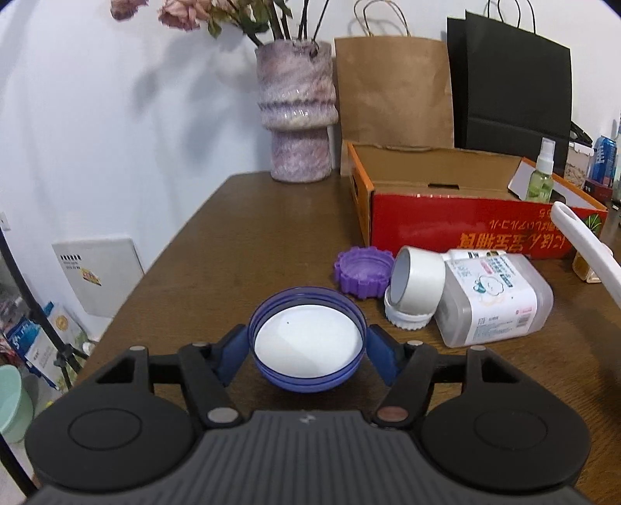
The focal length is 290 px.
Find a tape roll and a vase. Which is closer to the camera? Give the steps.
Tape roll: pixel (417, 280), depth ≈ 17.5 cm
Vase: pixel (297, 117), depth ≈ 40.8 cm
Depths: 17.5 < 40.8
Closer: tape roll
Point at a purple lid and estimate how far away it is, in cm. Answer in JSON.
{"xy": [363, 272], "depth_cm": 23.2}
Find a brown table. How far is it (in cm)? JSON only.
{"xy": [241, 233], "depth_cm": 34.3}
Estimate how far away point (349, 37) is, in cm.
40.2
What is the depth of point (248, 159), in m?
0.583
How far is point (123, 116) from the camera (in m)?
0.527
